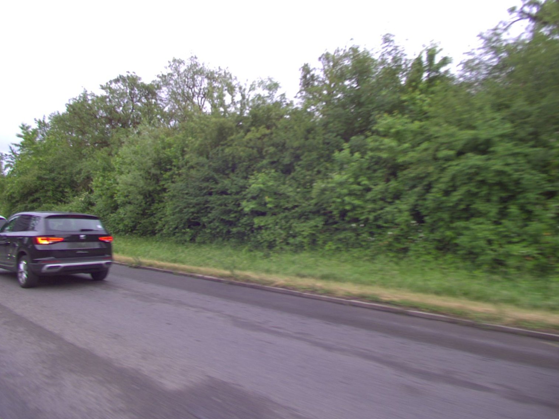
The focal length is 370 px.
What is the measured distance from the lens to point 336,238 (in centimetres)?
1164

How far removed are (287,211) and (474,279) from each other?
583 cm

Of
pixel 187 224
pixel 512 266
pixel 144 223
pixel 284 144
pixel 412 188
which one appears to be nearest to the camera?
pixel 512 266

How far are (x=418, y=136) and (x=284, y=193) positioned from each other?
4.55 meters

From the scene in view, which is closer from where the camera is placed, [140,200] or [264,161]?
[264,161]

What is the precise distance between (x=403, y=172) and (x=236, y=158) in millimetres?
5969

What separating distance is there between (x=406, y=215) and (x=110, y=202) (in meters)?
15.5

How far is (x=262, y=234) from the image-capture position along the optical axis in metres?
13.1

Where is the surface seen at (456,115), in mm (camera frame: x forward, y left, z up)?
(10793, -5001, 2598)

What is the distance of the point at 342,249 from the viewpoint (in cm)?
1138

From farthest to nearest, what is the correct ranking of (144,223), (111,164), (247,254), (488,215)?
(111,164)
(144,223)
(247,254)
(488,215)

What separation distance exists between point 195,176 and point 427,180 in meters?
8.77

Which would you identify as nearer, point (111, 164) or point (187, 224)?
point (187, 224)

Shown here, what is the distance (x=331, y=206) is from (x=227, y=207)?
443cm

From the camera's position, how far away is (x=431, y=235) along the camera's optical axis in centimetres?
986

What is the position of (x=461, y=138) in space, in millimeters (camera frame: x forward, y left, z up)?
(9607, -4565, 1743)

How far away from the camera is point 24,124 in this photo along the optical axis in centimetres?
2684

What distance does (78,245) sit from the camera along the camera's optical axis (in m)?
7.06

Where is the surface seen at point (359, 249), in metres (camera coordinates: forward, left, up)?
(10.89, -2.30, -1.14)

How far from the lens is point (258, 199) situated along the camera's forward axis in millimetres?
13710

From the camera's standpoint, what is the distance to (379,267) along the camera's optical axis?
9.70 m

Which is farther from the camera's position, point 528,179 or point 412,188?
point 412,188

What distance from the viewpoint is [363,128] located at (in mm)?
13544
